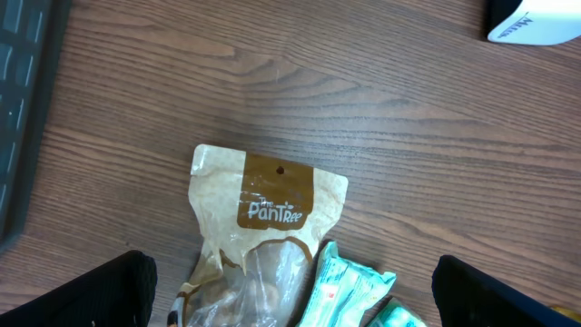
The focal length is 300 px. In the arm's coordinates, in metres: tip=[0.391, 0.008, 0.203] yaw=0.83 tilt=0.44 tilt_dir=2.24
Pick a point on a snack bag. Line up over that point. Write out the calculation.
Snack bag: at (267, 201)
Spot straight below the gripper: (276, 200)
Error right in the picture ≈ -0.008 m
Error up in the picture ≈ 0.000 m
Picture right, in the arm's axes = (cos(yaw), sin(yaw)) = (cos(0.83), sin(0.83)) = (0.675, 0.738)
Picture up, in the arm's axes = (-sin(yaw), cos(yaw)) = (-0.738, 0.675)
Move = error right × picture right + error up × picture up = -0.008 × (0.675, 0.738) + 0.000 × (-0.738, 0.675) = (-0.005, -0.006) m
Target = tip + move = (0.391, 0.008) + (-0.005, -0.006) = (0.386, 0.002) m
Distance to move = √((-0.005)² + (-0.006)²) = 0.008 m
Lined up to begin with (within 0.02 m)? 0.008 < 0.02, so yes
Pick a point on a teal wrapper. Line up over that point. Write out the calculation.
Teal wrapper: at (351, 286)
Spot straight below the gripper: (276, 200)
Error right in the picture ≈ 0.072 m
Error up in the picture ≈ -0.085 m
Picture right, in the arm's axes = (cos(yaw), sin(yaw)) = (cos(0.83), sin(0.83)) = (0.675, 0.738)
Picture up, in the arm's axes = (-sin(yaw), cos(yaw)) = (-0.738, 0.675)
Move = error right × picture right + error up × picture up = 0.072 × (0.675, 0.738) + (-0.085) × (-0.738, 0.675) = (0.111, -0.004) m
Target = tip + move = (0.391, 0.008) + (0.111, -0.004) = (0.502, 0.004) m
Distance to move = √(0.111² + (-0.004)²) = 0.111 m
Lined up to begin with (within 0.02 m)? 0.111 ≥ 0.02, so no
